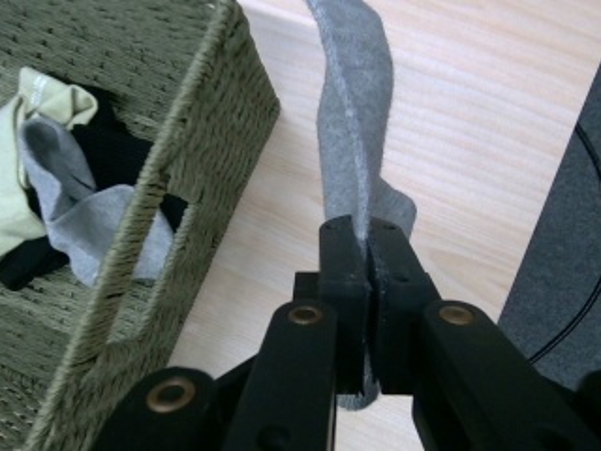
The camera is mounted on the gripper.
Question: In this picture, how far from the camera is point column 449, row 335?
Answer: Roughly 6.6 cm.

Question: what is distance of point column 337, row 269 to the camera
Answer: 8.4 cm, roughly.

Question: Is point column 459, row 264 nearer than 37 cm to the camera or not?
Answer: yes

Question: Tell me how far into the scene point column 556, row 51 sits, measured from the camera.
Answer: Roughly 27.0 cm.

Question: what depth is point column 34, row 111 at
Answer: Looks like 27.7 cm.

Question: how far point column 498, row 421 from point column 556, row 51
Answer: Looks like 30.5 cm.

